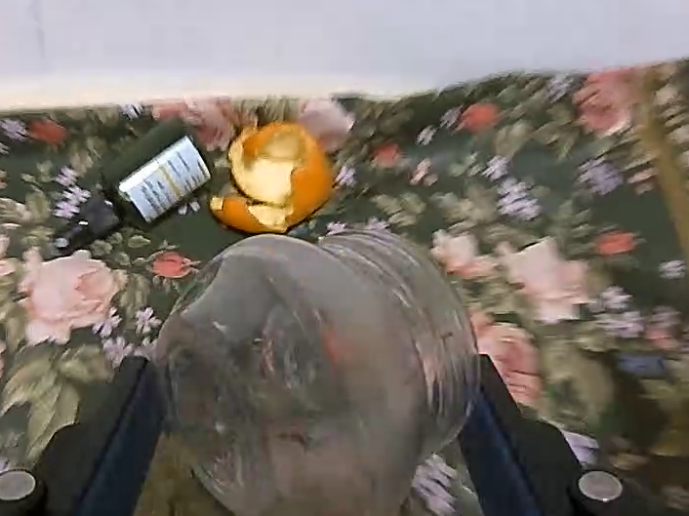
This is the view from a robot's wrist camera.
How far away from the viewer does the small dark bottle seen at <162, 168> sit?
29.7 cm
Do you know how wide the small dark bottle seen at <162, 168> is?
3.8 cm
